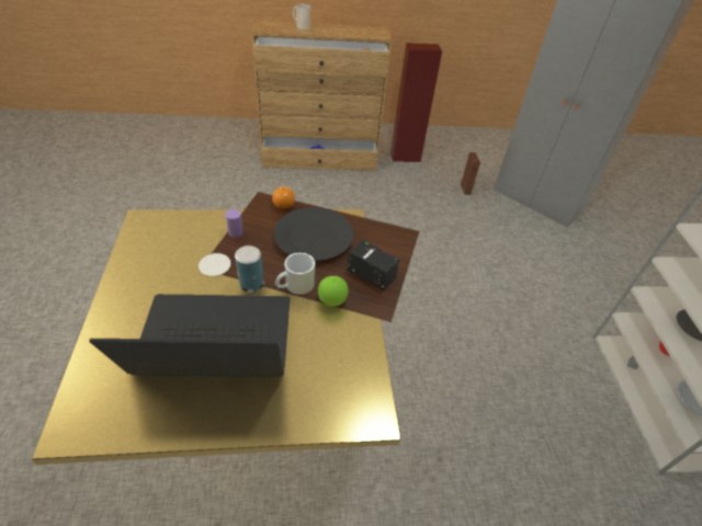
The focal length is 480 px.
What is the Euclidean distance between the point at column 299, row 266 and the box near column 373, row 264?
About 0.21 m apart.
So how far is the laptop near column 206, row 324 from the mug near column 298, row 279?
That's roughly 0.26 m.
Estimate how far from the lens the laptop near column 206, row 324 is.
1.21 m, roughly.
